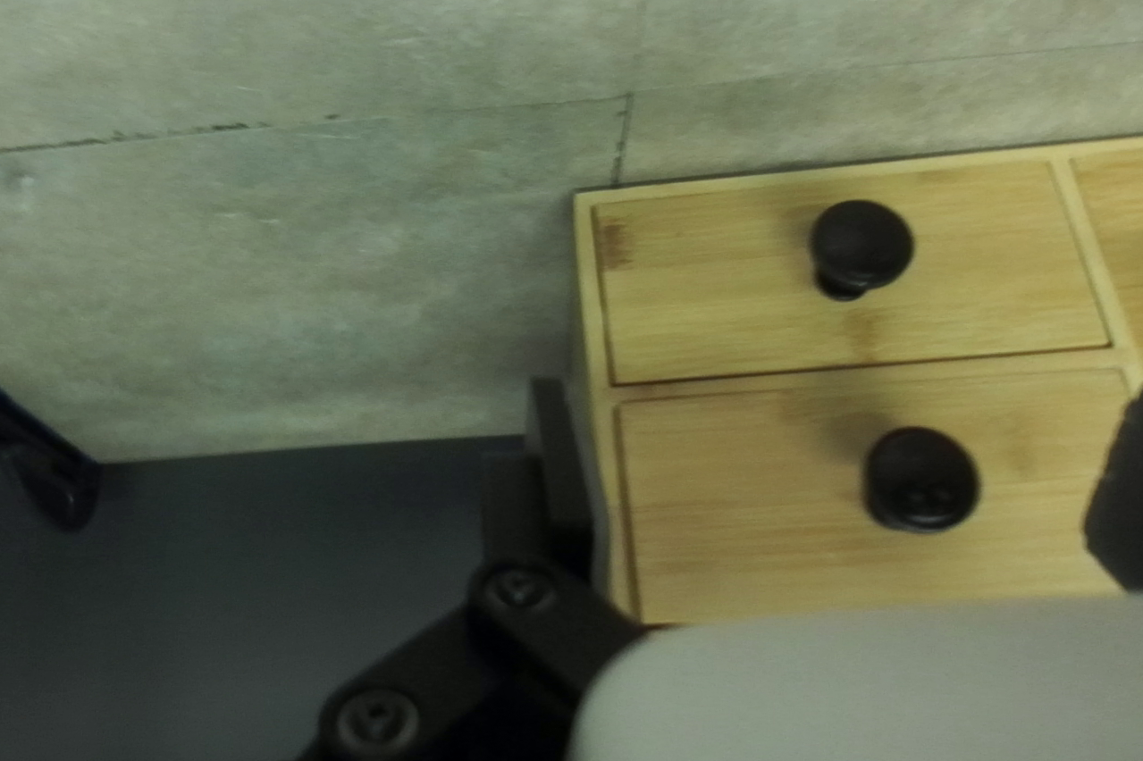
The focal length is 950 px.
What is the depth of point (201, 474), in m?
0.614
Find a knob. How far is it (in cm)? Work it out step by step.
Location: (920, 477)
Opposite edges: (921, 428), (921, 532)
Size in the image = 532 - 428 = 104 px
True size ≈ 2.9 cm
Depth = focal length × true size / size in the image = 950 × 2.9 / 104 = 26.5 cm
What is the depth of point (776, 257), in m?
0.321
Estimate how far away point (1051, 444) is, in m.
0.278
